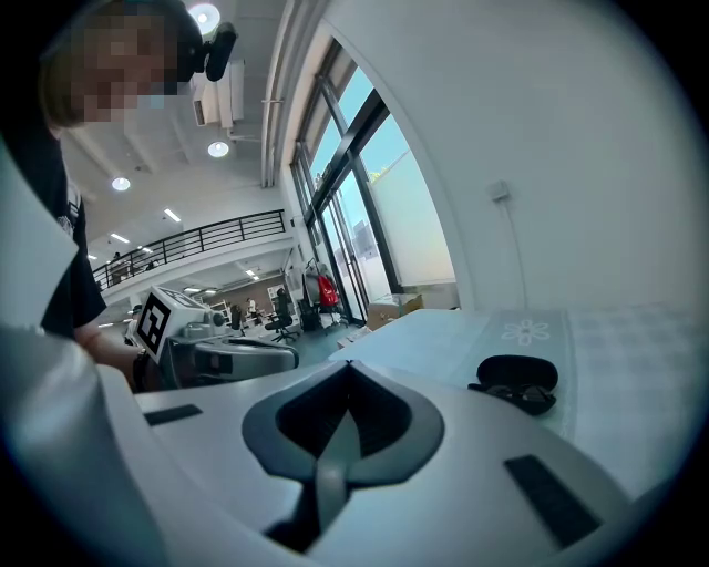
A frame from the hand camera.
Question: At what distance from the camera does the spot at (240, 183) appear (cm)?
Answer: 403.9

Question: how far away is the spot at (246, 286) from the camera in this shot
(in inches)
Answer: 165.6

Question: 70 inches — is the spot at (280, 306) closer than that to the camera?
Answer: No

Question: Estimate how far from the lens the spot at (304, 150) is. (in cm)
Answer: 315.8

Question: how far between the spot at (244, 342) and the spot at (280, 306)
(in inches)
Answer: 141.0

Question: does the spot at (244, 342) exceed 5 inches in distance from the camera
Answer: Yes

